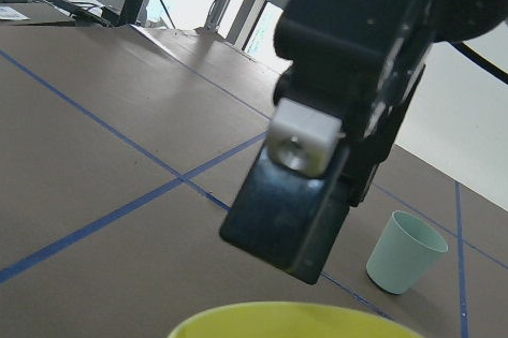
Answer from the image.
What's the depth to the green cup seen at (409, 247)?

59.8 cm, roughly.

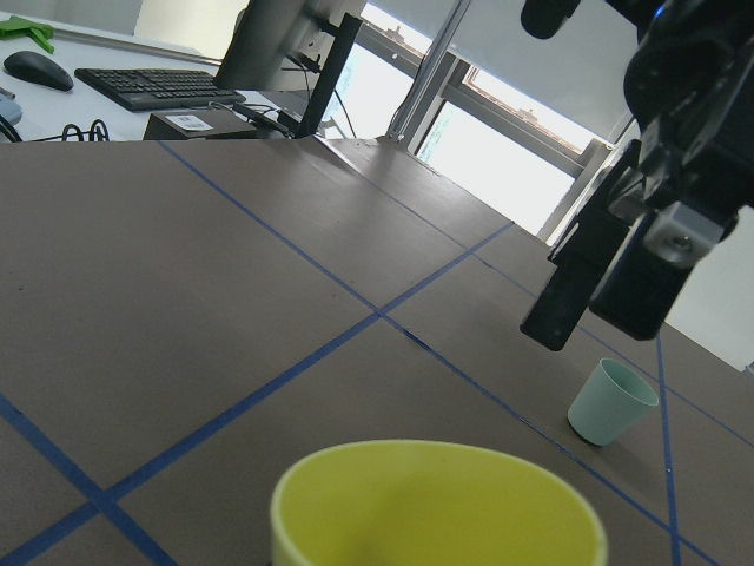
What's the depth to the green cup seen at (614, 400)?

62.2 cm, roughly.

